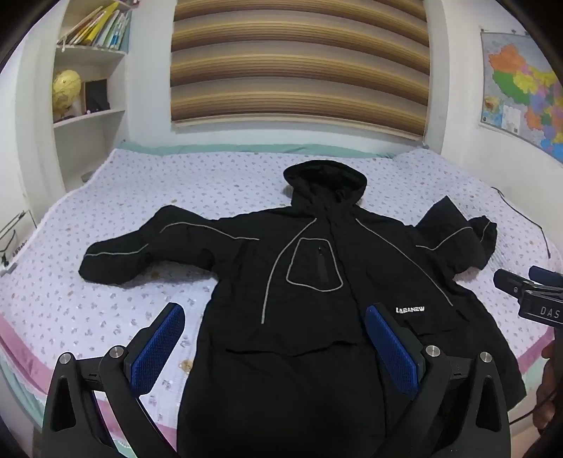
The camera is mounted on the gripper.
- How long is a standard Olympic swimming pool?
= A standard Olympic swimming pool is 50 metres long.
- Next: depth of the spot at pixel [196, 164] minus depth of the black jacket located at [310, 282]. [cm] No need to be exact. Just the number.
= 46
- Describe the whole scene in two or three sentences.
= A bed with a pale, small-patterned cover stands in a room with white walls, and a dark jacket lies open across it with its sleeves spread out. Behind the bed is a window covered by a brown striped blind, with shelves on the left and a colourful map on the right wall. Two black grippers with blue pads reach in from the bottom of the view.
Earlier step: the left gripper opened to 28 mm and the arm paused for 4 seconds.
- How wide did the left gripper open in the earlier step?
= The left gripper opened to 28 mm.
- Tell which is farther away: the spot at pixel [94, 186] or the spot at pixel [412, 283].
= spot at pixel [94, 186]
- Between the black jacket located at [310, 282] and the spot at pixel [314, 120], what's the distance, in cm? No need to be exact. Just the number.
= 77
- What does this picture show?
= A black jacket is spread out on a bed with a pale flowered cover, with two black robot grippers with blue pads in the foreground.
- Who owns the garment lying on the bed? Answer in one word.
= Unknown
